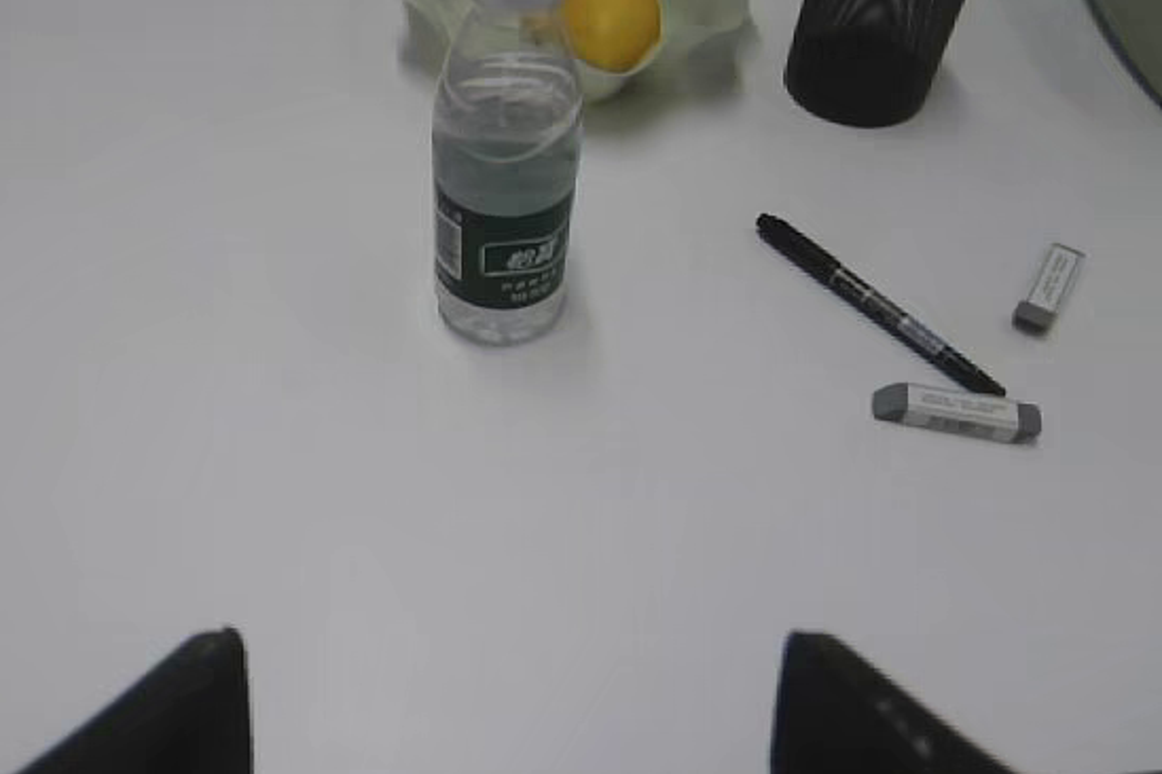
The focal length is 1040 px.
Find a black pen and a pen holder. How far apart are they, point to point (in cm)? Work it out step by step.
Black pen: at (803, 252), depth ≈ 49.8 cm
Pen holder: at (877, 15), depth ≈ 51.9 cm
Offset across the image ≈ 12.7 cm
Depth offset = 51.9 - 49.8 = 2.1 cm
Straight-line distance = √(offset across the image² + depth offset²) = √(12.7² + 2.1²) = 12.9 cm
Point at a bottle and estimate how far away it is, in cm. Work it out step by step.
Pixel: (511, 104)
Edge pixels: (434, 151), (578, 151)
Apparent size = 578 - 434 = 144 px
True size ≈ 5.5 cm
Depth = focal length · true size / apparent size = 1040 · 5.5 / 144 = 39.7 cm
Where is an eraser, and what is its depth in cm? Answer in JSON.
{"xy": [966, 413], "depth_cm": 43.7}
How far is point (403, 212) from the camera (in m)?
0.518
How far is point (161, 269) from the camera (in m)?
0.491
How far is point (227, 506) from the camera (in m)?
0.413
